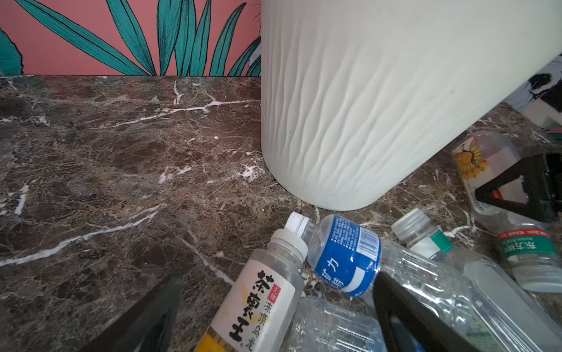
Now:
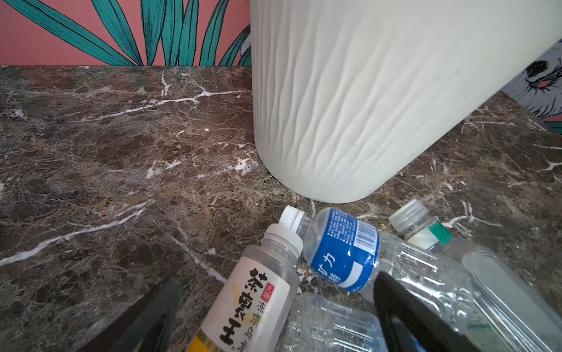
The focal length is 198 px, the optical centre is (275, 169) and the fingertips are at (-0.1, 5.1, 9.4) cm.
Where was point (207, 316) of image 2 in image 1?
[216, 315]
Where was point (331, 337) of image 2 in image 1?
[334, 338]
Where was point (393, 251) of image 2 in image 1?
[395, 258]
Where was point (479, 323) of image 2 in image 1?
[480, 331]
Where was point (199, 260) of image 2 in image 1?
[208, 262]
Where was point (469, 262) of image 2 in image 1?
[470, 271]
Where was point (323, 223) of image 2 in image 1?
[327, 230]
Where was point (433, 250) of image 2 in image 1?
[435, 259]
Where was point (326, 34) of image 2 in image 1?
[332, 56]
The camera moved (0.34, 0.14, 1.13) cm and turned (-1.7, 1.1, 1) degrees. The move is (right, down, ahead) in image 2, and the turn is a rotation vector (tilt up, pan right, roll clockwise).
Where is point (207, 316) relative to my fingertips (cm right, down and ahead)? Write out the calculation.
Match in image 1: (216, 315)
Lens distortion: small
Without the rotation = (216, 315) rotated by (1.7, -1.1, -1) degrees = (216, 308)
Parallax in x = 216 - 207 = 9 px, too small to triangulate
Depth: about 14.1 cm
Right of the camera: about -4.8 cm
Down from the camera: about 9.8 cm
From the fingertips = (right, down, depth) - fingertips = (-4.8, 9.8, 14.1) - (-0.1, 5.1, 9.4) = (-4.7, 4.7, 4.7) cm
Is that point where the fingertips would close? no
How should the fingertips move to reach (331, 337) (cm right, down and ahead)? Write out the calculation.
Match in image 1: (334, 338)
Lens distortion: small
Without the rotation = (334, 338) rotated by (1.7, -1.1, -1) degrees = (331, 326)
Parallax in y = 326 - 337 = -11 px
Pixels from centre = 326 - 169 = 157 px
Depth = (focal length * move down - pixels from centre * move ahead) / parallax = (198 * 0.14 - 157 * 1.13) / (-11) = (27.72 - 177.41) / (-11) = -149.69 / (-11) = 13.6 cm
Right of the camera: about 3.9 cm
Down from the camera: about 10.8 cm
From the fingertips = (right, down, depth) - fingertips = (3.9, 10.8, 13.6) - (-0.1, 5.1, 9.4) = (4.0, 5.7, 4.2) cm
Is that point where the fingertips would close? no
